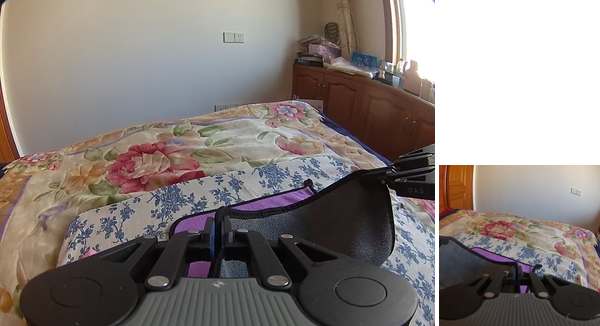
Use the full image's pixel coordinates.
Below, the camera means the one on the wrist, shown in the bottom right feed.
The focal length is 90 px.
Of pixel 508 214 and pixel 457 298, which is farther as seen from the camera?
pixel 508 214

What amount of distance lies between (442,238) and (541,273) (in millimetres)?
325

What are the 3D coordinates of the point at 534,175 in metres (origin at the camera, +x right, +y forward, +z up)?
(0.239, 1.101, 1.078)

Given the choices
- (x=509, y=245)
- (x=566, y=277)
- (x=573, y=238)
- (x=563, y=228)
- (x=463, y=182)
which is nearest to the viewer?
(x=566, y=277)

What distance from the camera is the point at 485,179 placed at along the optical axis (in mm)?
1323

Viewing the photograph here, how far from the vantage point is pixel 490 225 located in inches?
25.50

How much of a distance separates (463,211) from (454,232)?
0.412 metres

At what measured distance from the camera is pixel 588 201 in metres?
1.002

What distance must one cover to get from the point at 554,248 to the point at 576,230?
0.378 meters

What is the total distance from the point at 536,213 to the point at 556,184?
59.1 cm

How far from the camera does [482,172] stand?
49.09 inches

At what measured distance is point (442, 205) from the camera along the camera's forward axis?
2.125 feet

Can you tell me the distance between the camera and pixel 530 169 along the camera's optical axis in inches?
41.74

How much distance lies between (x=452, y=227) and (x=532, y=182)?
1261 mm

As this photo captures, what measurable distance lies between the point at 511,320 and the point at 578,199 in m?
1.565

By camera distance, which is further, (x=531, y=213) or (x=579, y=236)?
(x=531, y=213)

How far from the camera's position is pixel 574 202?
1.119m

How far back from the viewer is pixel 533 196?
50.77 inches

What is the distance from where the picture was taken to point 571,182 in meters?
0.973

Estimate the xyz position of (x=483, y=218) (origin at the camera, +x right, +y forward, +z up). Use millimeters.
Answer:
(-319, 752, 243)

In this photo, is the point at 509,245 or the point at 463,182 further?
the point at 463,182

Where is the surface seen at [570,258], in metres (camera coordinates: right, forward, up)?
(0.237, 0.376, -0.061)

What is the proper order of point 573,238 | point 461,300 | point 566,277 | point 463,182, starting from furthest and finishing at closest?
point 463,182 → point 573,238 → point 566,277 → point 461,300
